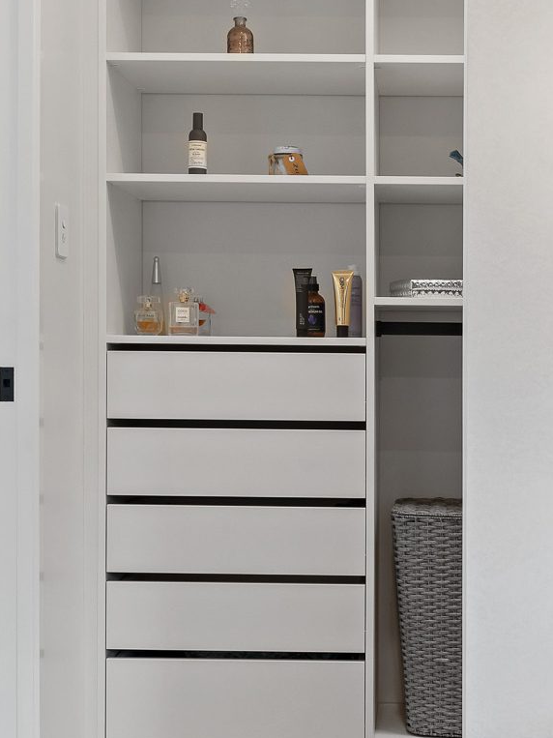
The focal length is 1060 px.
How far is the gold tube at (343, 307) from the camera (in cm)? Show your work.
Edges: (343, 269), (343, 337)
Physical size ≈ 17.4 cm
Apparent size = 337 - 269 = 68 px
Distance from the camera = focal length · physical size / apparent size = 1060 · 17.4 / 68 = 271.2 cm
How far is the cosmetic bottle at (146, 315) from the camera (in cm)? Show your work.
Edges: (147, 294), (147, 335)
Physical size ≈ 10.8 cm
Apparent size = 335 - 294 = 41 px
Distance from the camera = focal length · physical size / apparent size = 1060 · 10.8 / 41 = 279.2 cm
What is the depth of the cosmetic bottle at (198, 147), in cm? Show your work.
Edges: (197, 112), (197, 174)
Physical size ≈ 16.3 cm
Apparent size = 174 - 112 = 62 px
Distance from the camera = focal length · physical size / apparent size = 1060 · 16.3 / 62 = 278.7 cm
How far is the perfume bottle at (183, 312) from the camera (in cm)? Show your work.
Edges: (183, 289), (183, 335)
Physical size ≈ 12.2 cm
Apparent size = 335 - 289 = 46 px
Distance from the camera = focal length · physical size / apparent size = 1060 · 12.2 / 46 = 281.1 cm
